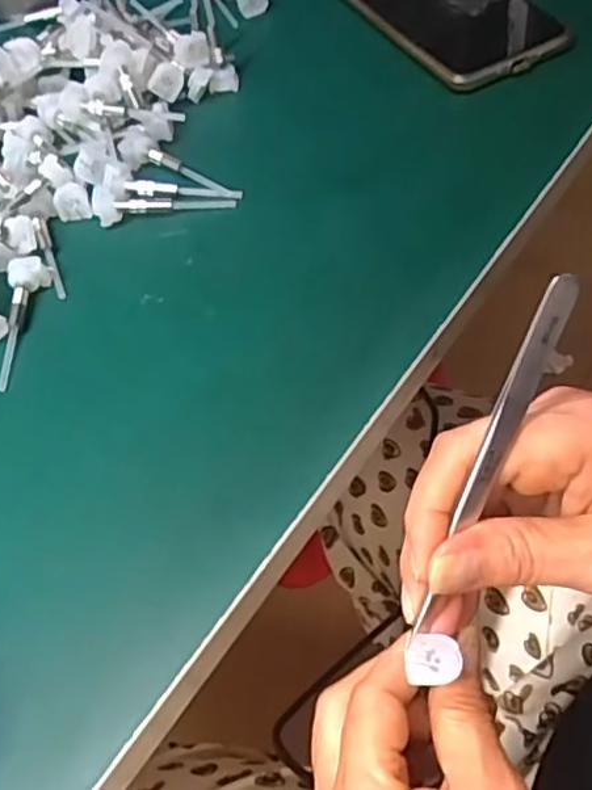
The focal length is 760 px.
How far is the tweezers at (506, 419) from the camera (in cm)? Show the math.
Edge pixels: (570, 273), (457, 530)
Actual size across the line of sight ≈ 8.7 cm
Size in the image = sqrt((570 - 457)^2 + (530 - 273)^2) = 281 px
Depth = focal length * actual size / size in the image = 760 * 8.7 / 281 = 23.5 cm
